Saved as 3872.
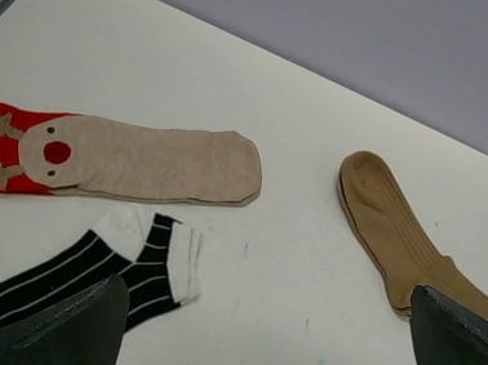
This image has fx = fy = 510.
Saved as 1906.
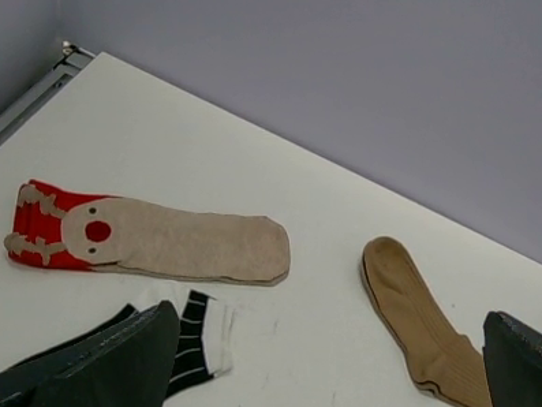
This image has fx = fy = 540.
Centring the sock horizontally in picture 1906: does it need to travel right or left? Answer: right
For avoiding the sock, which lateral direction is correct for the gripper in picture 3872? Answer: right
